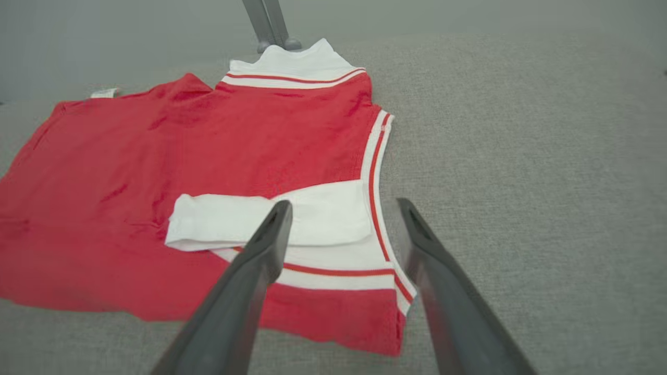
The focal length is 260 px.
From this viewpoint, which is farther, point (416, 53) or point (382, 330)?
point (416, 53)

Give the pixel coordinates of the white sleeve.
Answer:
[236,220]

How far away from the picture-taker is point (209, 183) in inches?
8.58

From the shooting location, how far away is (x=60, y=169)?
0.865 feet

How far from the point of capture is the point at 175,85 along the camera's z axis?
27.2cm

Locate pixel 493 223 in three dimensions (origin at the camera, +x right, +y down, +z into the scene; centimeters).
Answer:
(11.1, 2.5, 17.5)

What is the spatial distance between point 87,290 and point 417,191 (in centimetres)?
25.5

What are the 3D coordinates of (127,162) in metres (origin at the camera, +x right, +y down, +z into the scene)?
(-0.199, -0.024, 0.246)

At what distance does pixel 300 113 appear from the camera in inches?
9.78

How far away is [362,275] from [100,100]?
394mm

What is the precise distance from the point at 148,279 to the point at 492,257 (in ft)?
0.766

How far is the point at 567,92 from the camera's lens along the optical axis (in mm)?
231

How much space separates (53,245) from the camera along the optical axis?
20.7cm

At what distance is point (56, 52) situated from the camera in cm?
63.6

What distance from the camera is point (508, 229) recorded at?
17.2cm

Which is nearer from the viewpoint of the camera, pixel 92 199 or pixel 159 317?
pixel 159 317

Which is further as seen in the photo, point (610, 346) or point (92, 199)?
point (92, 199)

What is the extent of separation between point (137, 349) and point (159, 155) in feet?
0.506
